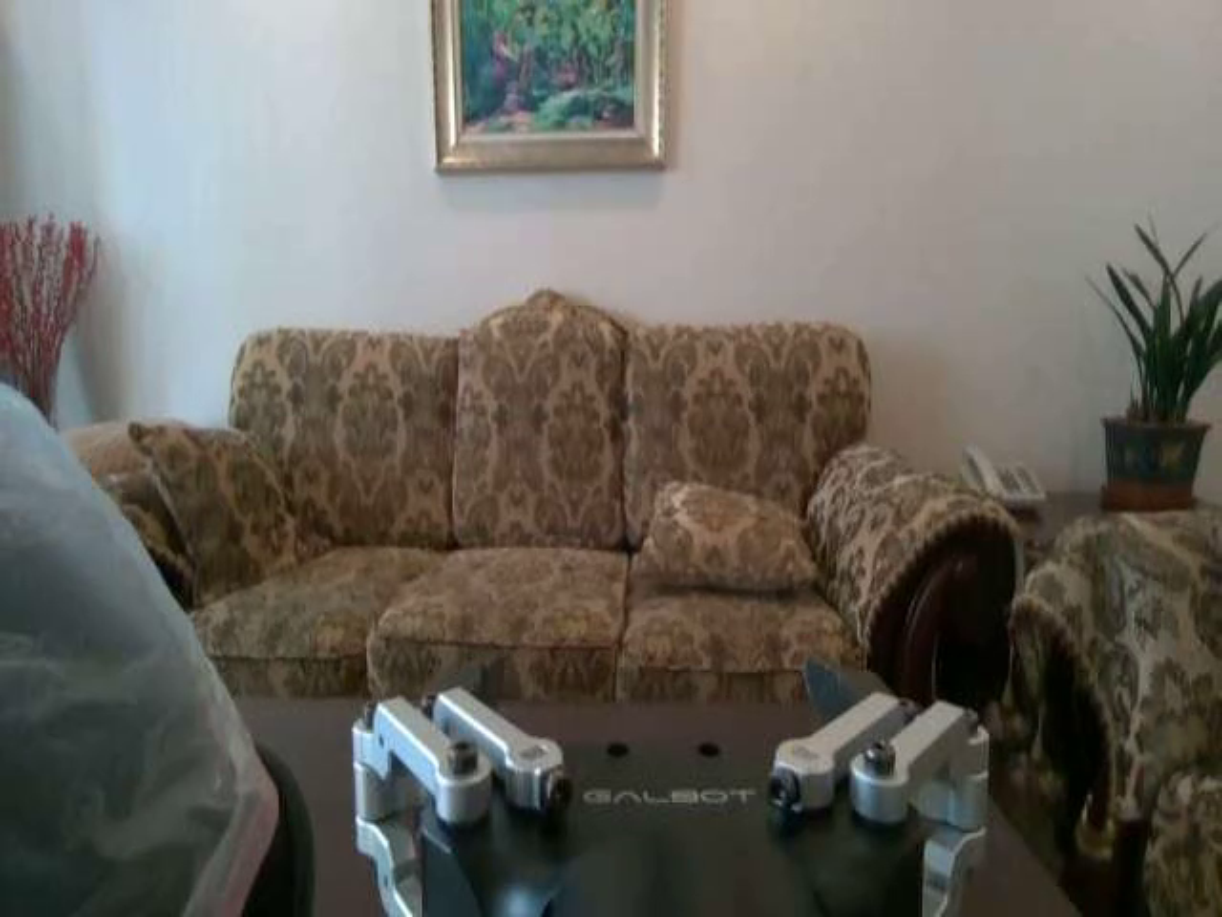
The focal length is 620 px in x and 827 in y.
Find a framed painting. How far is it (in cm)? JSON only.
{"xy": [548, 85], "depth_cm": 211.9}
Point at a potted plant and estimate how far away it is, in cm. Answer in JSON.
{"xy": [1173, 325], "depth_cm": 193.7}
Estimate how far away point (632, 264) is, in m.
2.18
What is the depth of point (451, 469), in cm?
196.2
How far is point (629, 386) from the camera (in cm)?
193.4
